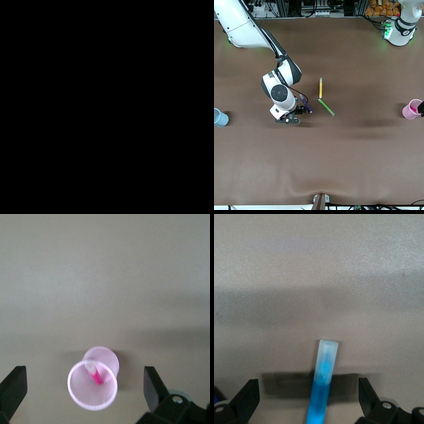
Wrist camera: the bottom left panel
[request] 50cm forward along the gripper axis — would that still leave it short of the pink marker at (96, 375)?
[A] Yes
[B] No
[reply] B
[request] How far from the camera would you say the pink cup at (92, 384) is?
[A] 11.8cm
[B] 22.5cm
[C] 42.6cm
[reply] C
[request] Looking through the gripper camera, what's the vertical distance between the gripper's aim line and the pink cup at (92, 384)?
[A] down 13.6cm
[B] up 13.6cm
[reply] A
